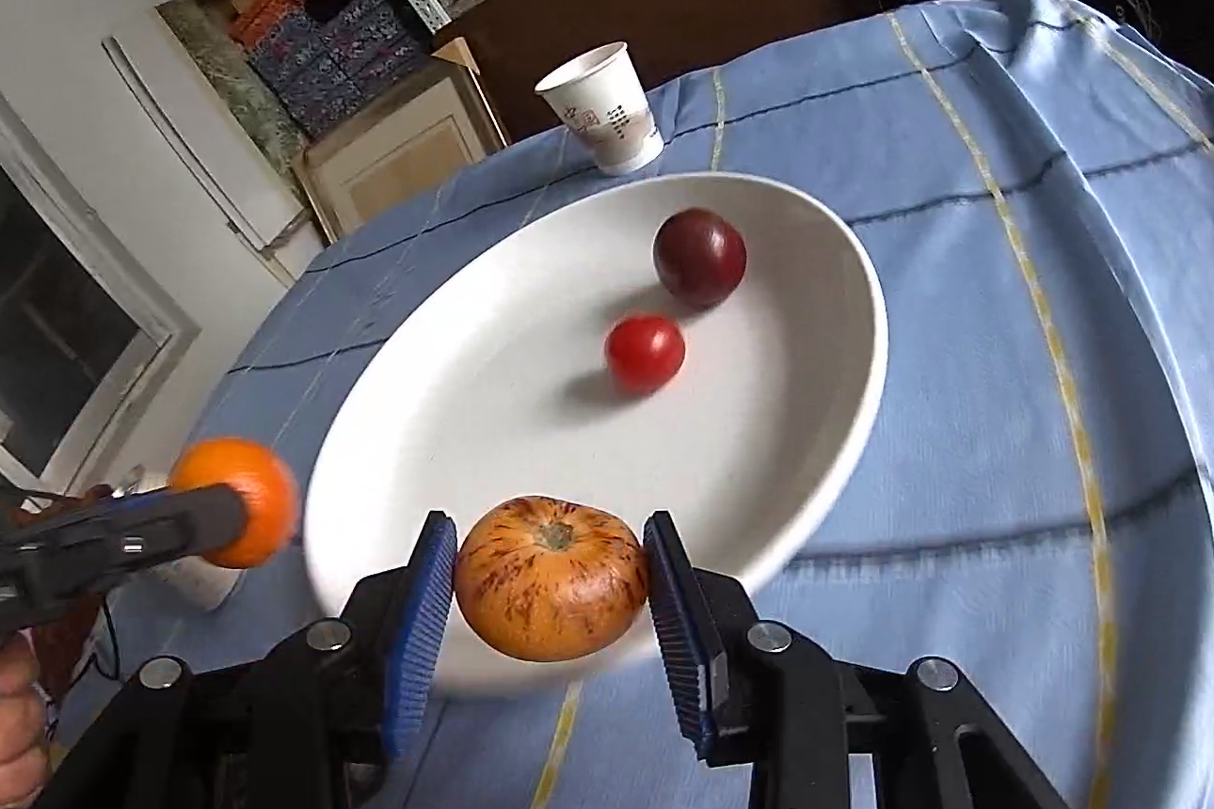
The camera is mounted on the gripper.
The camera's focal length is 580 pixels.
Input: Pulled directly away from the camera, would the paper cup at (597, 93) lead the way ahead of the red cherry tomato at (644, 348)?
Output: yes
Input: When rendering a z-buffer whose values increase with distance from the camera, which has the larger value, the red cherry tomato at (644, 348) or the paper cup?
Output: the paper cup
